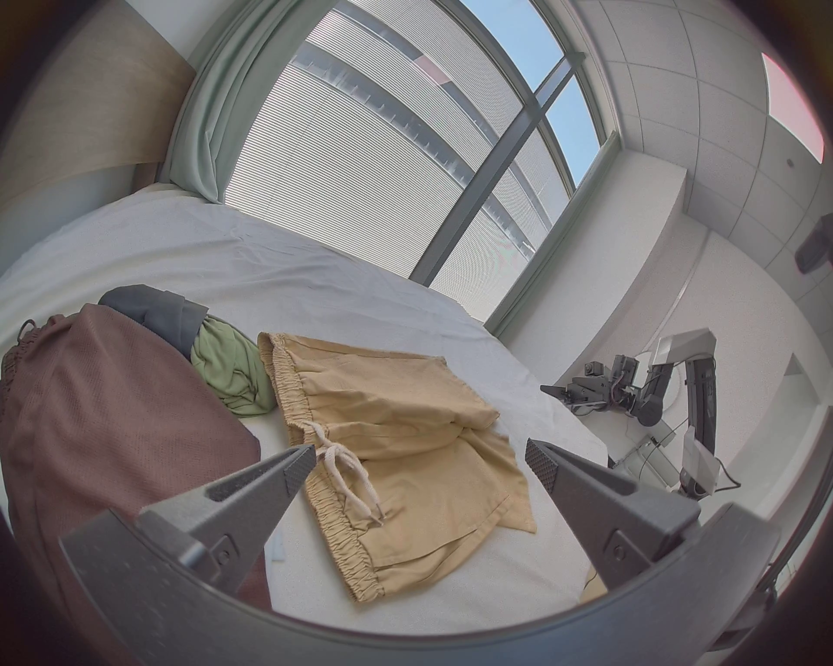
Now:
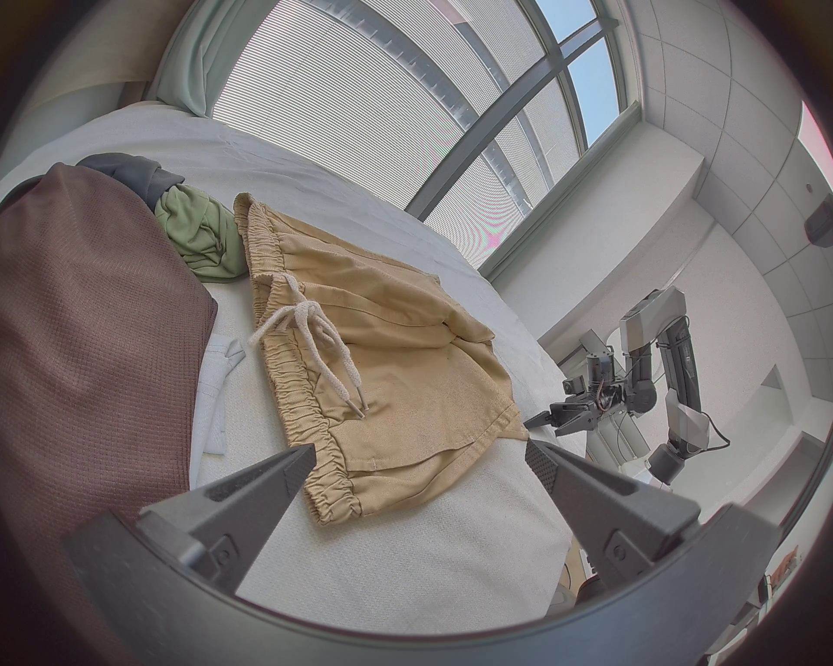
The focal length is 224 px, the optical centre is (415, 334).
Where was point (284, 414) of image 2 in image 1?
[325, 531]
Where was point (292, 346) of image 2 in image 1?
[324, 476]
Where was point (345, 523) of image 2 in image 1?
[373, 601]
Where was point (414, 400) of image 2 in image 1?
[423, 500]
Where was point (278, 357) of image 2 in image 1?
[315, 488]
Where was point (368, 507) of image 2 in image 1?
[389, 590]
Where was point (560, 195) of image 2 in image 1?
[559, 236]
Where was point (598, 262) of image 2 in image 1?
[602, 299]
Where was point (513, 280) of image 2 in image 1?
[521, 330]
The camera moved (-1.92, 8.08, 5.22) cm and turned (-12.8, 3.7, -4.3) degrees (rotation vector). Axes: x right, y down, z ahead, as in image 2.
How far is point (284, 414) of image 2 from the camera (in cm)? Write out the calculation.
In image 1: (325, 531)
Lens distortion: too large to triangulate
Depth by eye ≈ 12.7 cm
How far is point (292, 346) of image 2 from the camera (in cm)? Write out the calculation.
In image 1: (324, 476)
Lens distortion: too large to triangulate
Depth by eye ≈ 16.0 cm
